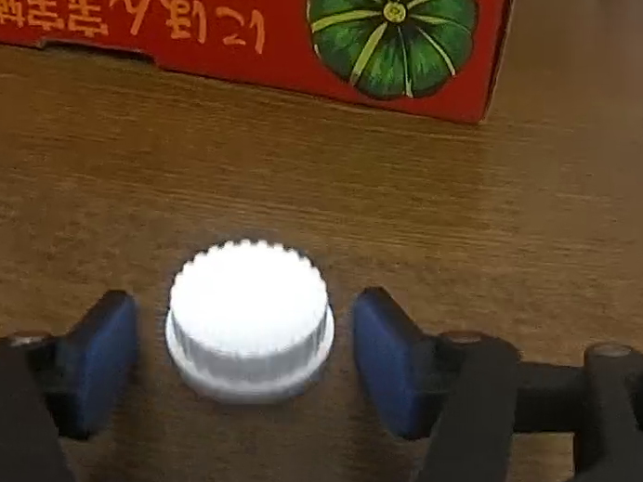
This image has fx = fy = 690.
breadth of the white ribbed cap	0.036 metres
